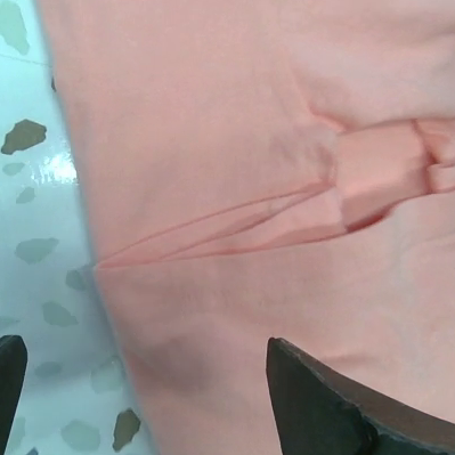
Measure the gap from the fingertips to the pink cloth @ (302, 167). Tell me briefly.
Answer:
Straight-line range from the fingertips to the pink cloth @ (302, 167): 117mm.
